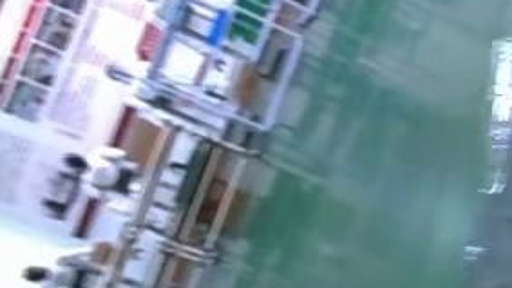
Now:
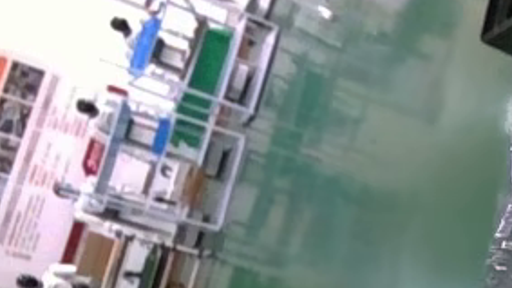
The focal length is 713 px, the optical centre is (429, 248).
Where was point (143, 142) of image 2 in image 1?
[200, 32]
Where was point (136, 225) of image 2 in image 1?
[185, 116]
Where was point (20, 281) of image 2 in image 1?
[68, 160]
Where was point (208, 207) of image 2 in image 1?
[259, 106]
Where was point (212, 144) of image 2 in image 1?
[269, 41]
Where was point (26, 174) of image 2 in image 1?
[81, 53]
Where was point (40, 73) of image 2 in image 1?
out of view
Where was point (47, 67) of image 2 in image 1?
out of view
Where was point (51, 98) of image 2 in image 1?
out of view
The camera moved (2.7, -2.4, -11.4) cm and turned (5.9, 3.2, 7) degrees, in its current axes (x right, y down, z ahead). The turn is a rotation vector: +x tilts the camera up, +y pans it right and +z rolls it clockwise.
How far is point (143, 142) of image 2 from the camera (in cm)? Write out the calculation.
In image 1: (200, 32)
Lens distortion: small
Without the rotation = (200, 32) rotated by (-5.9, -3.2, -7) degrees = (141, 138)
Disparity in y = 138 - 142 = -4 px, too small to triangulate
Depth by eye ≈ 606.0 cm
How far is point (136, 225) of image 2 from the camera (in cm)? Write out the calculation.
In image 1: (185, 116)
Lens distortion: small
Without the rotation = (185, 116) rotated by (-5.9, -3.2, -7) degrees = (133, 222)
Disparity in x = 133 - 136 = -3 px, too small to triangulate
Depth by eye ≈ 600.0 cm
